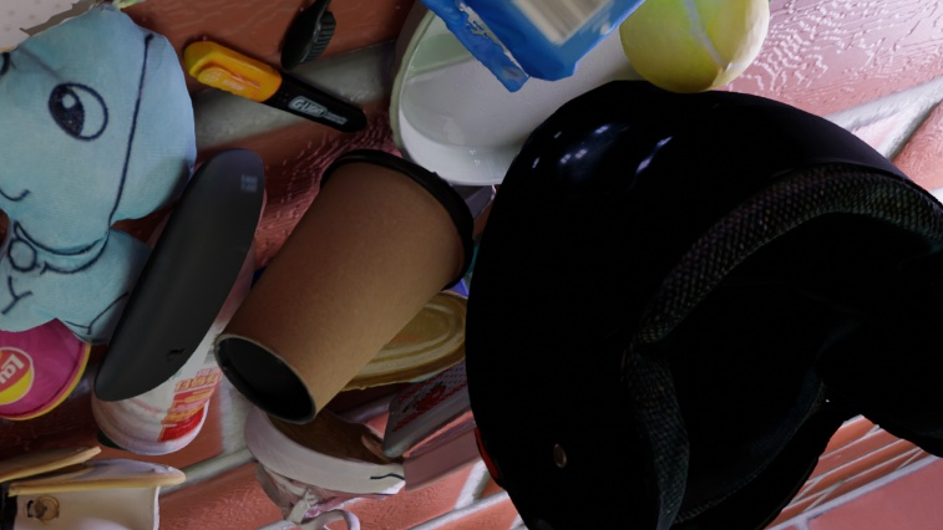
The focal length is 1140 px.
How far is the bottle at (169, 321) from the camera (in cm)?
61.1
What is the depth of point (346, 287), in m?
0.53
